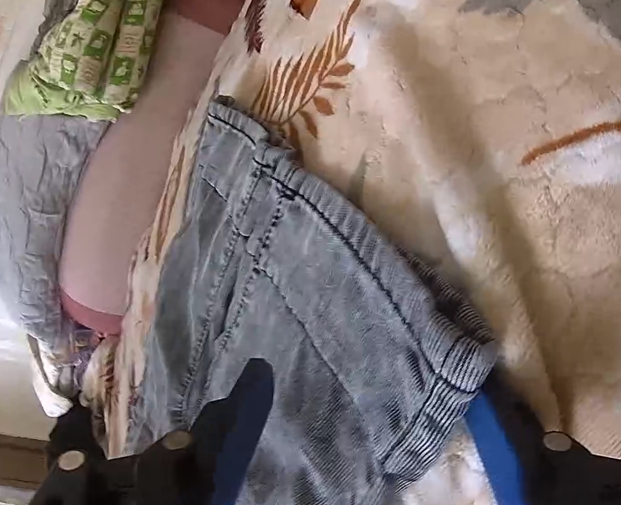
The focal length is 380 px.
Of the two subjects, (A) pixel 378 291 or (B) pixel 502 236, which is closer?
(B) pixel 502 236

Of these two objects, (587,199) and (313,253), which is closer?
(587,199)

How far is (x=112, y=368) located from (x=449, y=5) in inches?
34.58

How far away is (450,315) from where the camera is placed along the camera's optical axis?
0.116m

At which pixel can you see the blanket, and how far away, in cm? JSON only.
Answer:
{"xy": [542, 106], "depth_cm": 11.5}

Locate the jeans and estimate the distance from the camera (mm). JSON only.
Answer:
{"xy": [307, 298], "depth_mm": 184}

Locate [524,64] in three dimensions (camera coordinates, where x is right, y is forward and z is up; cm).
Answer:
(8.4, 12.3, 7.7)

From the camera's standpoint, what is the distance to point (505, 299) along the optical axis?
0.111 meters

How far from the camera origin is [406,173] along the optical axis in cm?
16.3

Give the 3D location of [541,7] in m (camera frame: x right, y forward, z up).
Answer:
(0.094, 0.117, 0.107)

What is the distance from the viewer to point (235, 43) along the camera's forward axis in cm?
45.7

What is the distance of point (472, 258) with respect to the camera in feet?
0.408

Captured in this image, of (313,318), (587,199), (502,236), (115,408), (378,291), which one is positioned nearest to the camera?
(587,199)

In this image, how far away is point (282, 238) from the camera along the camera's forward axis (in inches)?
8.37

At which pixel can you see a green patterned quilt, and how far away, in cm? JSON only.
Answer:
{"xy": [114, 7], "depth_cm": 43.4}

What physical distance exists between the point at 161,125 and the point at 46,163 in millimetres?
239

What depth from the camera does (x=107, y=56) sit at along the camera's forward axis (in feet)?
1.531

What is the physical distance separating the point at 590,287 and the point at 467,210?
54 mm

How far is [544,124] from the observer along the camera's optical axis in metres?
0.113

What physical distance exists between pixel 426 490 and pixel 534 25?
0.644ft
